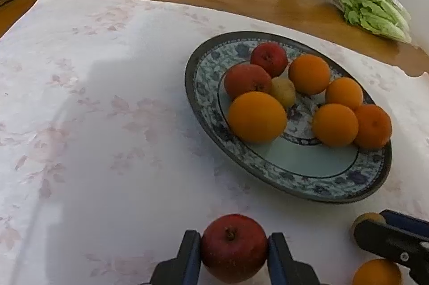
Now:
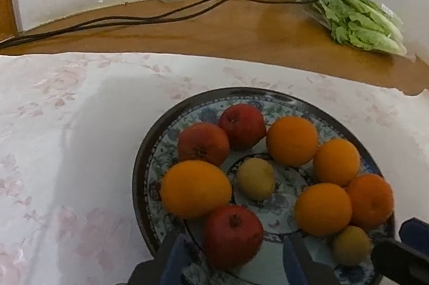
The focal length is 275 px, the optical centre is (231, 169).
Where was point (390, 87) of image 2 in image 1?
[393, 65]
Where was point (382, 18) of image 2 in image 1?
[392, 8]
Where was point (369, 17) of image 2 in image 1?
[380, 5]
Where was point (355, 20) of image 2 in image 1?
[367, 6]
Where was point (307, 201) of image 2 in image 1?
[321, 113]
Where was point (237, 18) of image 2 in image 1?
out of view
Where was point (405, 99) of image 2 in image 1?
[405, 77]
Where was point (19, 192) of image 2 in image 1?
[73, 84]
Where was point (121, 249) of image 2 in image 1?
[167, 129]
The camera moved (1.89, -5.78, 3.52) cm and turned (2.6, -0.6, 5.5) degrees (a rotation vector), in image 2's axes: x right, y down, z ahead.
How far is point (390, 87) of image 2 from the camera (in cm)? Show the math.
Same point in image 1: (393, 65)
Lens distortion: too large to triangulate
Estimated depth ≈ 34.5 cm
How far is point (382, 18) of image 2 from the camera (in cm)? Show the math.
Same point in image 1: (392, 8)
Lens distortion: too large to triangulate
Estimated depth ≈ 38.3 cm
